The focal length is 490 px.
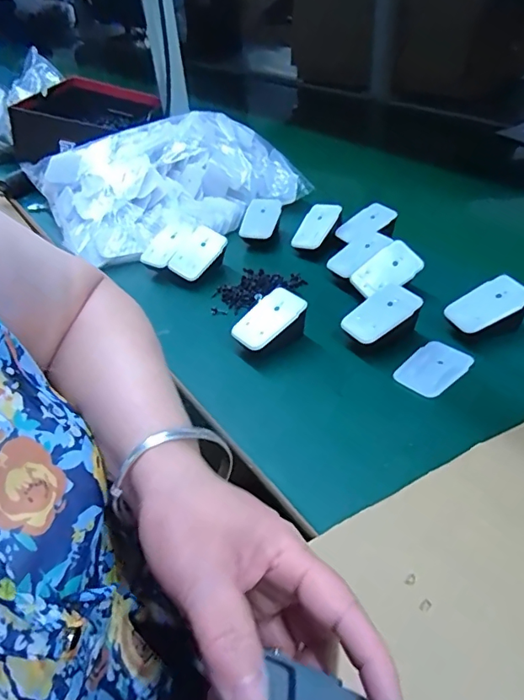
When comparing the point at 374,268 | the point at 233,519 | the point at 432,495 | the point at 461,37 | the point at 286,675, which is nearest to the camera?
the point at 286,675

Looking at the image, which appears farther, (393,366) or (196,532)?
(393,366)

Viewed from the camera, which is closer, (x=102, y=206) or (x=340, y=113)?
(x=102, y=206)

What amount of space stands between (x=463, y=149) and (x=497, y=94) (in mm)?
212

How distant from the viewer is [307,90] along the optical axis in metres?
1.319

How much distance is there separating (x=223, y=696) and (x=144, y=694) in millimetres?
157

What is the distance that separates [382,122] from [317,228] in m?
0.763

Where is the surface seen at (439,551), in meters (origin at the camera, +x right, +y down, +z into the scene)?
(0.111, 0.126, 0.305)

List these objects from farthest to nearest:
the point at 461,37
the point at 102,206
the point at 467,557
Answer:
the point at 461,37 > the point at 102,206 > the point at 467,557

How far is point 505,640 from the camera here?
0.266 meters

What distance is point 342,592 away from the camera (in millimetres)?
203

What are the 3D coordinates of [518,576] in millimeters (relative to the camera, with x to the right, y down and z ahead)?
(151, 133, 289)

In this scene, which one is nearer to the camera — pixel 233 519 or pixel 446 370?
pixel 233 519

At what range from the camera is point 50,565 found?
0.231 meters

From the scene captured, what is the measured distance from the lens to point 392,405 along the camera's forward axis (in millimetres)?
412

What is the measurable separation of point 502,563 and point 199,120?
2.209 ft

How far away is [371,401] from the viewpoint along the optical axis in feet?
1.376

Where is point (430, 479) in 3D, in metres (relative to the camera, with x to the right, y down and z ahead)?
(0.119, 0.091, 0.344)

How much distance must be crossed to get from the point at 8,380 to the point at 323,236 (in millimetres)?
438

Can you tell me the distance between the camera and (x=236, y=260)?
611 mm

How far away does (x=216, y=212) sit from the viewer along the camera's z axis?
2.171 ft

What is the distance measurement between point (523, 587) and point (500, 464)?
3.39 inches

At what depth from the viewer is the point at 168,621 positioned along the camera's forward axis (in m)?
0.335
